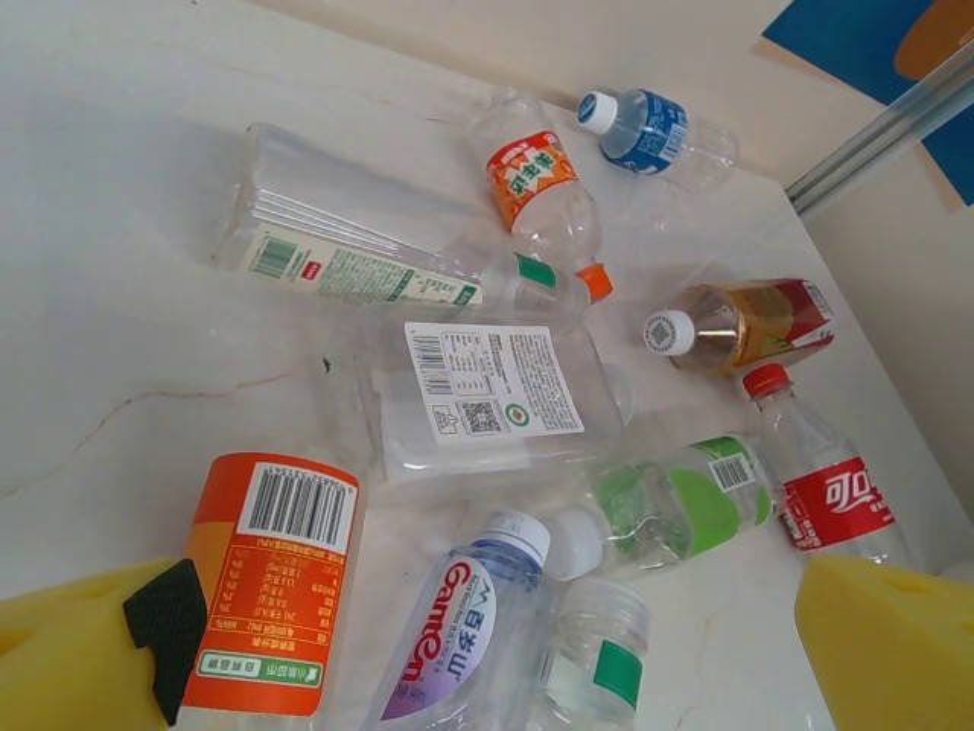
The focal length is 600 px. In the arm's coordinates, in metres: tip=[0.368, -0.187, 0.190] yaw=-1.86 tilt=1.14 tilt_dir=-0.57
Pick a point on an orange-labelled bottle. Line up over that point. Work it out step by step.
Orange-labelled bottle: pixel (267, 585)
Spot straight below the gripper: (295, 679)
Error right in the picture ≈ -0.014 m
Error up in the picture ≈ 0.024 m
Picture right, in the arm's axes = (cos(yaw), sin(yaw)) = (cos(-1.86), sin(-1.86)) = (-0.285, -0.958)
Picture up, in the arm's axes = (-sin(yaw), cos(yaw)) = (0.958, -0.285)
Move = error right * picture right + error up * picture up = -0.014 * (-0.285, -0.958) + 0.024 * (0.958, -0.285) = (0.027, 0.007) m
Target = tip + move = (0.368, -0.187) + (0.027, 0.007) = (0.395, -0.180) m
Distance to move = sqrt(0.027^2 + 0.007^2) = 0.028 m
Already lined up (within 0.02 m)? 0.028 >= 0.02, so no
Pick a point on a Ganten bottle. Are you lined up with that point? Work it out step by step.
Ganten bottle: pixel (458, 625)
Spot straight below the gripper: (295, 679)
Error right in the picture ≈ 0.057 m
Error up in the picture ≈ 0.022 m
Picture right, in the arm's axes = (cos(yaw), sin(yaw)) = (cos(-1.86), sin(-1.86)) = (-0.285, -0.958)
Picture up, in the arm's axes = (-sin(yaw), cos(yaw)) = (0.958, -0.285)
Move = error right * picture right + error up * picture up = 0.057 * (-0.285, -0.958) + 0.022 * (0.958, -0.285) = (0.005, -0.061) m
Target = tip + move = (0.368, -0.187) + (0.005, -0.061) = (0.373, -0.248) m
Distance to move = sqrt(0.005^2 + (-0.061)^2) = 0.061 m
Lined up (within 0.02 m)? 0.061 >= 0.02, so no
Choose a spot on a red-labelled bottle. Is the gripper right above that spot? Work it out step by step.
Red-labelled bottle: pixel (814, 488)
Spot straight below the gripper: (295, 679)
Error right in the picture ≈ 0.317 m
Error up in the picture ≈ 0.132 m
Picture right, in the arm's axes = (cos(yaw), sin(yaw)) = (cos(-1.86), sin(-1.86)) = (-0.285, -0.958)
Picture up, in the arm's axes = (-sin(yaw), cos(yaw)) = (0.958, -0.285)
Move = error right * picture right + error up * picture up = 0.317 * (-0.285, -0.958) + 0.132 * (0.958, -0.285) = (0.036, -0.341) m
Target = tip + move = (0.368, -0.187) + (0.036, -0.341) = (0.404, -0.528) m
Distance to move = sqrt(0.036^2 + (-0.341)^2) = 0.343 m
Lined up (within 0.02 m)? 0.343 >= 0.02, so no
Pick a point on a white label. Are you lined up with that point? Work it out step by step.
White label: pixel (480, 389)
Spot straight below the gripper: (295, 679)
Error right in the picture ≈ 0.063 m
Error up in the picture ≈ 0.123 m
Picture right, in the arm's axes = (cos(yaw), sin(yaw)) = (cos(-1.86), sin(-1.86)) = (-0.285, -0.958)
Picture up, in the arm's axes = (-sin(yaw), cos(yaw)) = (0.958, -0.285)
Move = error right * picture right + error up * picture up = 0.063 * (-0.285, -0.958) + 0.123 * (0.958, -0.285) = (0.100, -0.095) m
Target = tip + move = (0.368, -0.187) + (0.100, -0.095) = (0.468, -0.282) m
Distance to move = sqrt(0.100^2 + (-0.095)^2) = 0.138 m
Lined up (within 0.02 m)? 0.138 >= 0.02, so no
